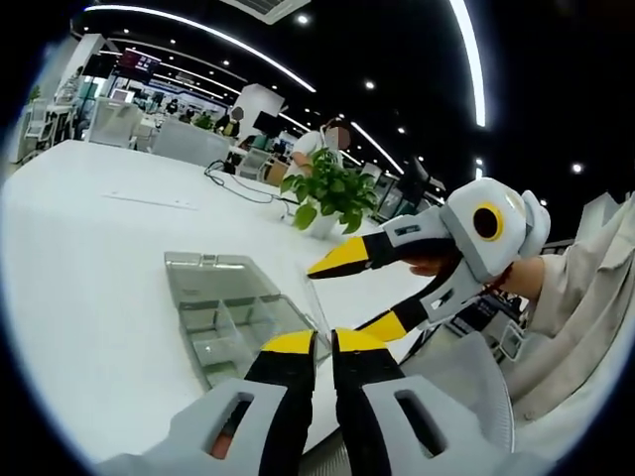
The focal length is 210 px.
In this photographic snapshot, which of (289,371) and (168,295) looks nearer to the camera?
(289,371)

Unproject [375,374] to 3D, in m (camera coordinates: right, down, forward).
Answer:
(0.019, 0.050, 0.062)

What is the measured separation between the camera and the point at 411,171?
1991 millimetres

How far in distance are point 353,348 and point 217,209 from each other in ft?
1.968

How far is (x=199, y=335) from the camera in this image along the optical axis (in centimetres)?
20.3

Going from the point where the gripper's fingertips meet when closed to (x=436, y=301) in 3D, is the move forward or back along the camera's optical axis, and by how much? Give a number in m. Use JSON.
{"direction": "forward", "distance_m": 0.025}

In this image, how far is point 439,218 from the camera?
0.170 m

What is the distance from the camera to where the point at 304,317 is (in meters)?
0.278

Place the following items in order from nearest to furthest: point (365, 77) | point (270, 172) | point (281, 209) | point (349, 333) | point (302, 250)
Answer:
point (349, 333)
point (302, 250)
point (281, 209)
point (365, 77)
point (270, 172)

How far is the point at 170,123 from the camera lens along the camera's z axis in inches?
29.99

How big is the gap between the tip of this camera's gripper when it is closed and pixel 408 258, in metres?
0.102

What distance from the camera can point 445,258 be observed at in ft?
0.564

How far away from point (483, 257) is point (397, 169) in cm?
621.3

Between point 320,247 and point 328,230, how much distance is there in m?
0.109

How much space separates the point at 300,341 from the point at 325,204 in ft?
2.108

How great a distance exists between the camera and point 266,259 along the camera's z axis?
1.524ft

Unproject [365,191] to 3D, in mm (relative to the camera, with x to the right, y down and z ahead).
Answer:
(153, -162, 727)

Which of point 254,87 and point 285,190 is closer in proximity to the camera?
point 285,190

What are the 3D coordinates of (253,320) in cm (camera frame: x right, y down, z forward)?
(-9.7, 11.7, 26.3)

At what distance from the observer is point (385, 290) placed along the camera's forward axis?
0.638 m

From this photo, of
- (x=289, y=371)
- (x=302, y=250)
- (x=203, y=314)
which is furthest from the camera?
(x=302, y=250)

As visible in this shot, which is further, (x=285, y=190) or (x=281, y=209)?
(x=281, y=209)

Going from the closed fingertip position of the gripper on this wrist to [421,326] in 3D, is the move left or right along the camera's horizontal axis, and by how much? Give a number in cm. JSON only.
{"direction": "right", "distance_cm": 7.0}

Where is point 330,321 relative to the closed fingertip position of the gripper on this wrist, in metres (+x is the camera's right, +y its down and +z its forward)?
(0.011, 0.099, 0.251)

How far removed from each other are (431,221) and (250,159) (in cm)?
301.5

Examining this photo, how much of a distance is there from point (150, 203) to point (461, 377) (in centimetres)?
69.3

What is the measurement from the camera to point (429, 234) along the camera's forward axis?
0.164 m
